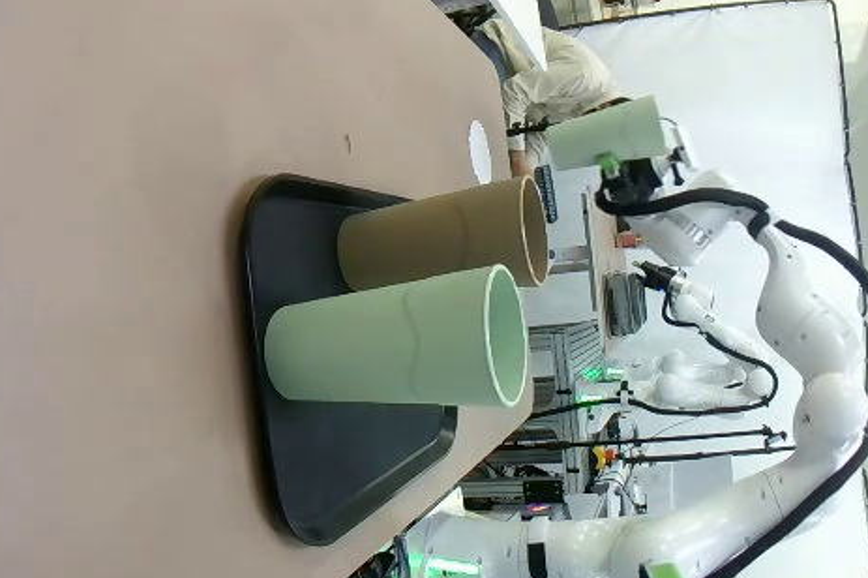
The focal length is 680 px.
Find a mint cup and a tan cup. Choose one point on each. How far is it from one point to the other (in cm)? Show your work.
Mint cup: pixel (439, 340), depth ~ 38.5 cm
Tan cup: pixel (490, 224), depth ~ 48.4 cm
Gap in the image plane ~ 8.9 cm
Depth gap = 48.4 - 38.5 = 9.9 cm
Total distance = sqrt(gap in the image plane**2 + depth gap**2) = sqrt(8.9**2 + 9.9**2) = 13.3 cm
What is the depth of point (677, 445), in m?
2.725
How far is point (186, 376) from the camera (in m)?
0.365
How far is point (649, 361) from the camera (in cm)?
290.9
